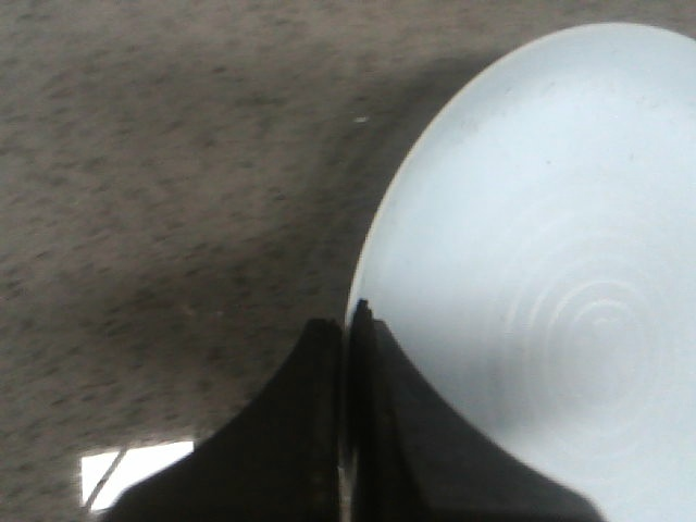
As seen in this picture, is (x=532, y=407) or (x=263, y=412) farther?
(x=532, y=407)

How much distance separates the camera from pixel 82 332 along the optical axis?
0.552ft

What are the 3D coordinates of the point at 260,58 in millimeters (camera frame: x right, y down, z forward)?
(-31, -63, 188)

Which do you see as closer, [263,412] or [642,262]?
[263,412]

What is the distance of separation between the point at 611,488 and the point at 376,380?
0.408 ft

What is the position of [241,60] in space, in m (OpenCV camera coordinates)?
(-0.037, -0.062, 0.187)

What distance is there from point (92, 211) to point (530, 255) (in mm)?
140

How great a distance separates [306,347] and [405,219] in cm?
5.9

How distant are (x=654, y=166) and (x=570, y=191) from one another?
0.033m

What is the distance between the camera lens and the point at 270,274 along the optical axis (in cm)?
18.1

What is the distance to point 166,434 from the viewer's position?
0.169m

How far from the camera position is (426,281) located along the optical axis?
6.14 inches

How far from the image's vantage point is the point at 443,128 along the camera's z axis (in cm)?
15.7

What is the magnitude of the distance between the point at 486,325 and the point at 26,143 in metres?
0.156

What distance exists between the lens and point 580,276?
0.558ft

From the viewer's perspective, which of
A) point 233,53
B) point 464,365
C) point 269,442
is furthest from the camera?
point 233,53

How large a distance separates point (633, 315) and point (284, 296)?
0.376 ft

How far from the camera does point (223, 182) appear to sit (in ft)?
0.597

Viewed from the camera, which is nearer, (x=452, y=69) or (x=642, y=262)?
(x=642, y=262)

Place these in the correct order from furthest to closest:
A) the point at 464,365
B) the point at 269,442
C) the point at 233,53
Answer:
1. the point at 233,53
2. the point at 464,365
3. the point at 269,442

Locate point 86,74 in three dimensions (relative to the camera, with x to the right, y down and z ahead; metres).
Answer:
(-0.086, -0.053, 0.177)

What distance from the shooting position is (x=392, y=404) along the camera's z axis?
0.084 meters

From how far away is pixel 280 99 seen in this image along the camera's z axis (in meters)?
0.188
